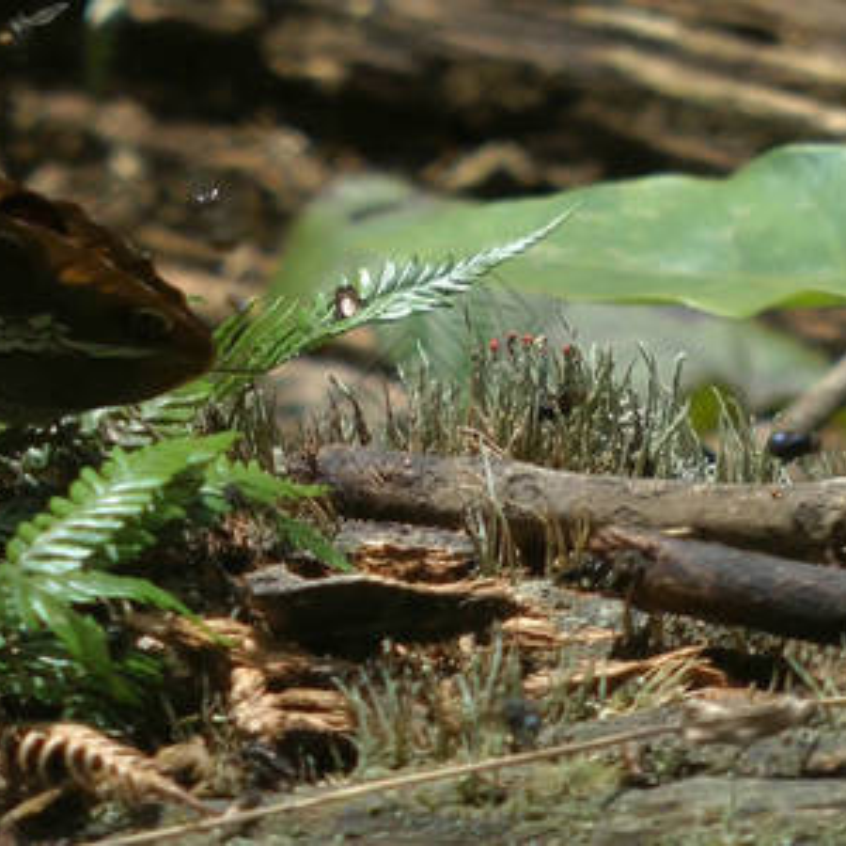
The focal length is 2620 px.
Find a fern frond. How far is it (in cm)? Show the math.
Location: (320, 320)
Endpoints: (139, 410), (568, 212)
Span in pixels = √((568 − 139)² + (410 − 212)²) = 472 px
Physical span ≈ 8.8 cm
Distance = focal length × physical span / span in pixels = 2620 × 8.8 / 472 = 48.8 cm
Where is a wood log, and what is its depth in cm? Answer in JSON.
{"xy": [635, 503], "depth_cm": 45.2}
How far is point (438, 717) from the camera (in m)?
0.42
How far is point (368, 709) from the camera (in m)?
0.42
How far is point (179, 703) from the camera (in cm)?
44.1
